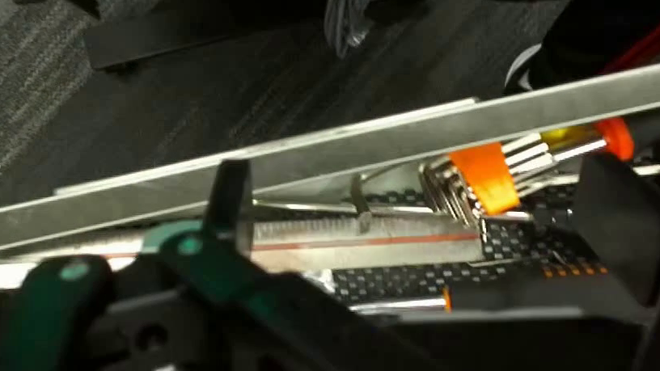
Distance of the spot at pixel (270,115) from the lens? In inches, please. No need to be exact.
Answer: approximately 42 in
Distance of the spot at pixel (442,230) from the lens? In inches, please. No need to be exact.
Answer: approximately 12 in
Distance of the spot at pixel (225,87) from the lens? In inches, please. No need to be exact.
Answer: approximately 42 in
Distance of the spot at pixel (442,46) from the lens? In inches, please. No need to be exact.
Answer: approximately 42 in
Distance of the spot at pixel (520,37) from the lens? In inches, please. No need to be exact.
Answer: approximately 41 in
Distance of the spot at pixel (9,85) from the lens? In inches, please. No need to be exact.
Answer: approximately 43 in
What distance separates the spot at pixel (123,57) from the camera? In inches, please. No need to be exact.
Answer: approximately 40 in
